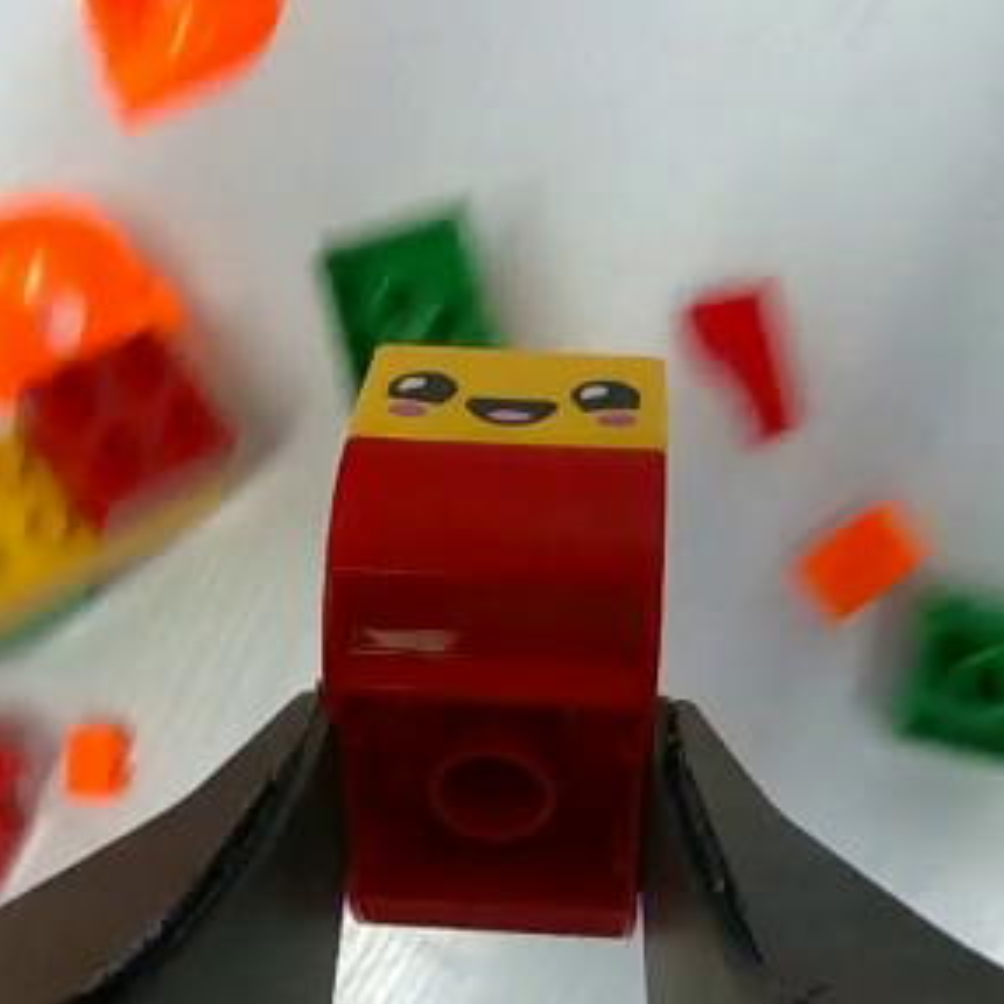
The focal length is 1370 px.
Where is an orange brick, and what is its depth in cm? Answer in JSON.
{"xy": [879, 547], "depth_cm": 29.2}
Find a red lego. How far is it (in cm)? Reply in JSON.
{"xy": [124, 425], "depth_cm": 27.0}
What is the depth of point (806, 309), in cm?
30.4
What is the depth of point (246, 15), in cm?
31.4
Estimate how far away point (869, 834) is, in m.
0.296
